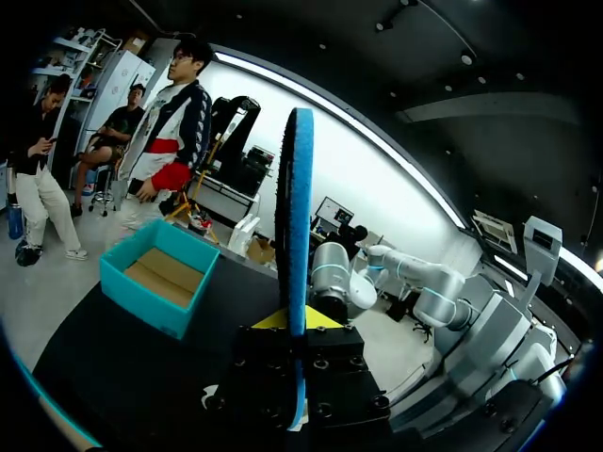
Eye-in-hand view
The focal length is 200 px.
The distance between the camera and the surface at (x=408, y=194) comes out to 3.5m.
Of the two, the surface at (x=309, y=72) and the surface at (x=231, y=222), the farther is the surface at (x=231, y=222).
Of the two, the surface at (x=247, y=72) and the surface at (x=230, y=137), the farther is the surface at (x=247, y=72).
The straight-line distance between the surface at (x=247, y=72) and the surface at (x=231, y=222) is 2.7m.
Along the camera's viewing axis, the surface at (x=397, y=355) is 2.2m out.
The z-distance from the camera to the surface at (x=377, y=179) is 3.3m.
